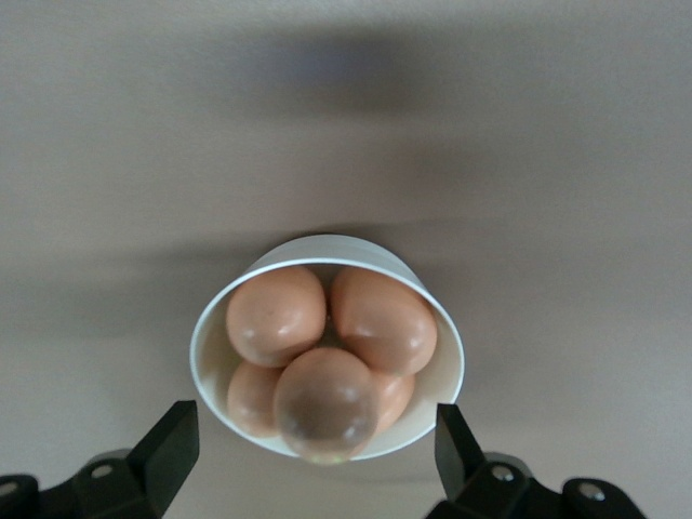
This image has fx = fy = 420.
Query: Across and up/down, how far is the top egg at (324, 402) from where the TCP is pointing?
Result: 0.2 cm right, 0.8 cm up
